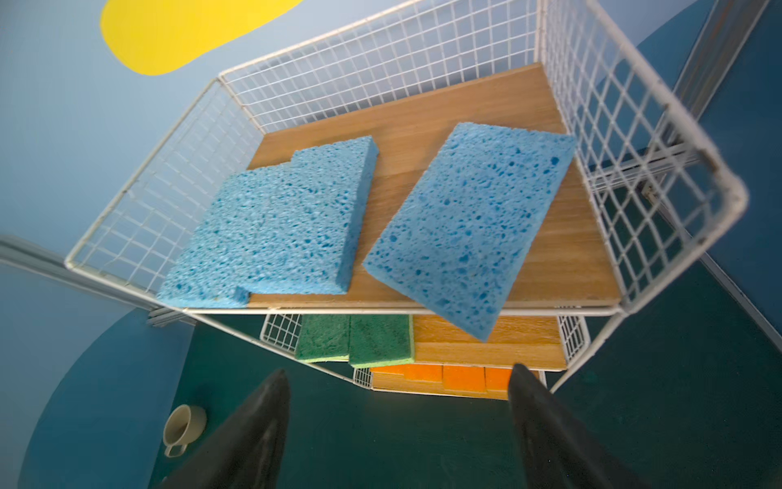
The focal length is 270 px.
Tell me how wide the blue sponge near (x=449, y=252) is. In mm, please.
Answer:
74 mm.
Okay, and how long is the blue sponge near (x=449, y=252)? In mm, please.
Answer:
116 mm.
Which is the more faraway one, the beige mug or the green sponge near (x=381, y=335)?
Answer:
The beige mug.
